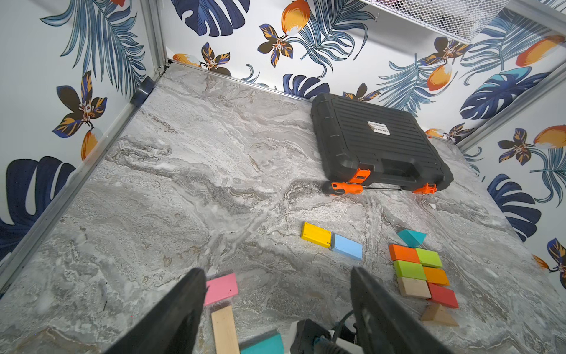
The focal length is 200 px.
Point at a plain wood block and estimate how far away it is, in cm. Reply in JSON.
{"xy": [223, 317], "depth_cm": 28.8}
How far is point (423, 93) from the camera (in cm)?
71.1
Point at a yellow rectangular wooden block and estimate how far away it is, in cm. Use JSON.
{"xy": [315, 234], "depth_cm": 40.0}
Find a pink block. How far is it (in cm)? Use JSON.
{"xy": [223, 286], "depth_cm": 30.7}
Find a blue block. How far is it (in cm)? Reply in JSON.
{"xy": [413, 237], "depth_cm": 44.5}
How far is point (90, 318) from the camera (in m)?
0.260
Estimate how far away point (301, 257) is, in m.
0.380
